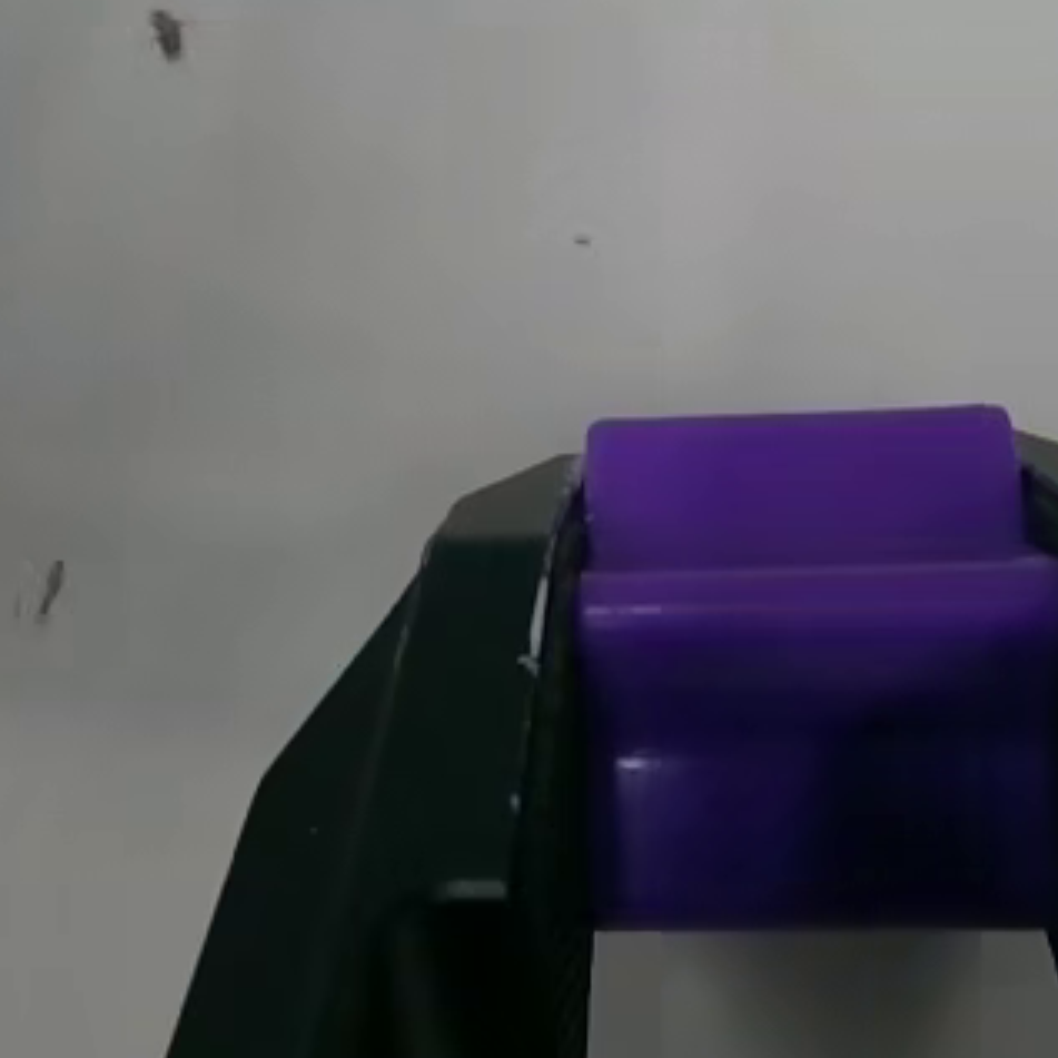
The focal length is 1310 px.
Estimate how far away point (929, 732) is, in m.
0.073
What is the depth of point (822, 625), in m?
0.072
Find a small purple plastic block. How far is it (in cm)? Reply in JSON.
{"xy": [829, 635], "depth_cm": 7.2}
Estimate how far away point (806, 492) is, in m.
0.083
